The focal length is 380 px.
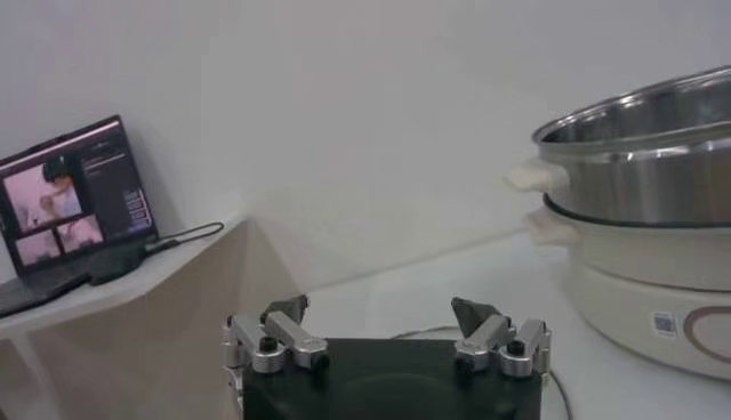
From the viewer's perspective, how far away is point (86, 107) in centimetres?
75.0

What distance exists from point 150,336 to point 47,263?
263mm

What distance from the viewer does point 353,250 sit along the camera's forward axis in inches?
30.73

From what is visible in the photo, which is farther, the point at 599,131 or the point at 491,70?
the point at 491,70

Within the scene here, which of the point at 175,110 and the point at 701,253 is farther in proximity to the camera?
the point at 175,110

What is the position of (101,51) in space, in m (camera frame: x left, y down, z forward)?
(0.516, -0.309, 0.720)

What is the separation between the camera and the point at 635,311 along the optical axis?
0.342 metres

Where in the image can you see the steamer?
(645, 218)

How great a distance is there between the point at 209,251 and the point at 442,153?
0.530 m

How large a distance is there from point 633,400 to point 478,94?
1.717ft

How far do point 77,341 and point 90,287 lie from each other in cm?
51.4

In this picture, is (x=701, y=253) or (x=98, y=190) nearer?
(x=701, y=253)

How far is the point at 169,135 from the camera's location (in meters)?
0.751

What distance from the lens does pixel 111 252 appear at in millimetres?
574

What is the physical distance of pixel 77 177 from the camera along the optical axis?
0.757 m

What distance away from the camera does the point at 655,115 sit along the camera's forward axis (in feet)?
1.498

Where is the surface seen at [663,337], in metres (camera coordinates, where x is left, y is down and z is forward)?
(-0.261, 0.111, 0.328)

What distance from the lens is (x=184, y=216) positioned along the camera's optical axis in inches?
31.15
